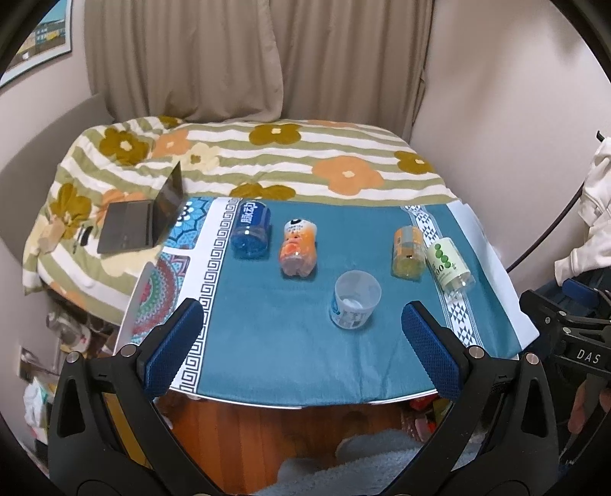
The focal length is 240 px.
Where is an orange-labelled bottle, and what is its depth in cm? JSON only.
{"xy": [300, 248], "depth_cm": 35.2}
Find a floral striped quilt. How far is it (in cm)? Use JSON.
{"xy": [267, 160], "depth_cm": 95.0}
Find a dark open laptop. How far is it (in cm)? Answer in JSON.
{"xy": [141, 221], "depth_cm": 69.3}
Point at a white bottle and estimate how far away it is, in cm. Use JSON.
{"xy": [449, 267], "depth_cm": 34.8}
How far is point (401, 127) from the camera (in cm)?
139.1
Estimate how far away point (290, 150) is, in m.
1.006
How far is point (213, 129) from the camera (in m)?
1.094
